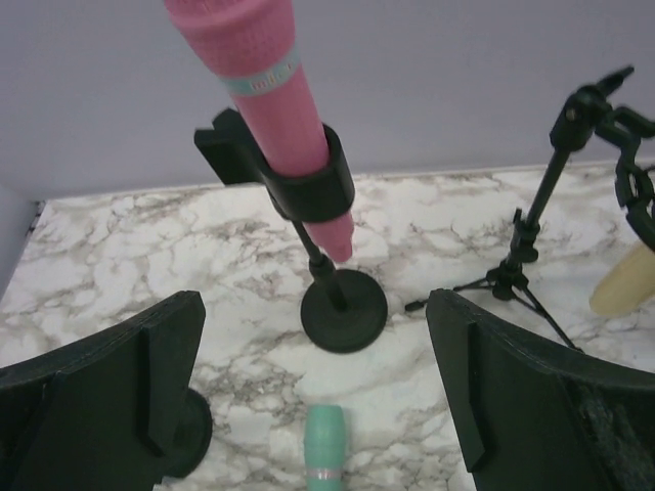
Estimate the true distance between the spot at (288, 453) and the spot at (60, 277). No need to be exact.
=> around 46 cm
How far off is the spot at (313, 420) from whoever took this picture? No need to be exact.
=> around 42 cm
Work out which of the spot at (120, 248) and the spot at (288, 453) is closer to the camera.
=> the spot at (288, 453)
depth from camera for the spot at (60, 277)
No need to be exact.
=> around 63 cm
How much is the distance from the spot at (343, 375) to the spot at (120, 248)? No need to be exact.
=> around 41 cm
